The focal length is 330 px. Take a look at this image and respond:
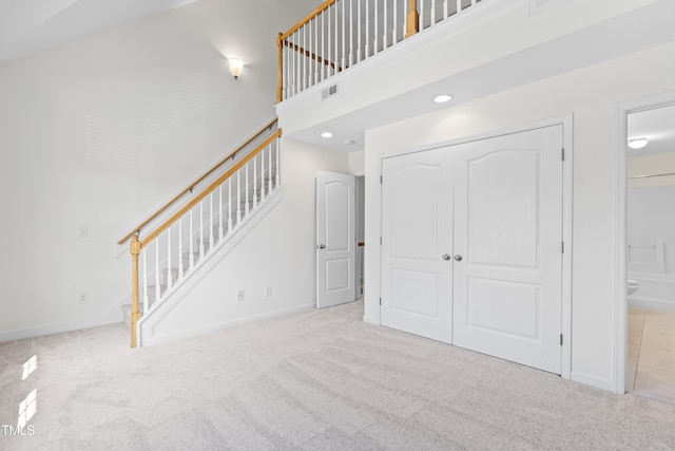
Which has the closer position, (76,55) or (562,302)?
(562,302)

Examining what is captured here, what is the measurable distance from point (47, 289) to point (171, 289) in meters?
1.45

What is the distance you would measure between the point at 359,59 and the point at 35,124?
346 cm

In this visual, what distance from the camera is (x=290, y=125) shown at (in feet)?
13.8

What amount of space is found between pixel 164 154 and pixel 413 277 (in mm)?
3539

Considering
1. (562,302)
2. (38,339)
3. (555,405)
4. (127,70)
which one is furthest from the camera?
(127,70)

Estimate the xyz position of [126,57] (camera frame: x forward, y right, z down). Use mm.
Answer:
(4074, -2599, -2061)

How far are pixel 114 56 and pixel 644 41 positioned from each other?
5085 mm

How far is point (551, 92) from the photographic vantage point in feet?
8.66

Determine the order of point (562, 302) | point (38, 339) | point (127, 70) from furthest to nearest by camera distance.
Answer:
point (127, 70)
point (38, 339)
point (562, 302)

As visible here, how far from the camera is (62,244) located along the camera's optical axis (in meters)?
3.66

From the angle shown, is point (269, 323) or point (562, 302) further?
point (269, 323)

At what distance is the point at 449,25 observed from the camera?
2555 mm

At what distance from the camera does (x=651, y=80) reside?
2.21m

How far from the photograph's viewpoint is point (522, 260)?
9.21 feet

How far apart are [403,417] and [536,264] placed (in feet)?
5.44

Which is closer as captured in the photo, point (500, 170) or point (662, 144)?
point (500, 170)

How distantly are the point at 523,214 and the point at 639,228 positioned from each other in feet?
12.3

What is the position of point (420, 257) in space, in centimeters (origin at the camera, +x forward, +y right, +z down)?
(353, 88, 34)

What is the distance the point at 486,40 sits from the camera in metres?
2.36

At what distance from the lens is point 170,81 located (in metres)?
4.43

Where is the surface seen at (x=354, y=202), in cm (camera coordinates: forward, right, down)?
(512, 27, -36)

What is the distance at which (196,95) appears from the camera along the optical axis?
15.4ft
